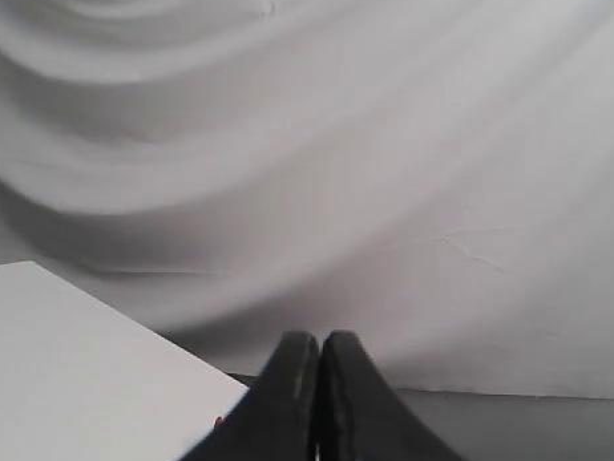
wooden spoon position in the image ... No wooden spoon in this image
pixel of the table ... (20, 389)
point (380, 271) depth from viewpoint ... 94.4 cm
depth reading for point (226, 79) ... 102.6 cm
